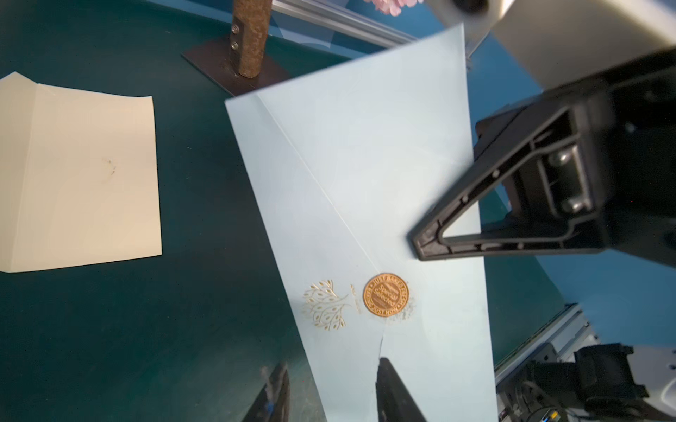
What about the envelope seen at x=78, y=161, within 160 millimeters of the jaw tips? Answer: nope
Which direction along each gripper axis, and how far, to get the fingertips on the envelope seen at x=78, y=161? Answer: 275 millimeters left; 35 millimeters up; 198 millimeters forward
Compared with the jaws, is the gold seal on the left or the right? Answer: right
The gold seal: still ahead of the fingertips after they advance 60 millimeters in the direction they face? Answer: nope
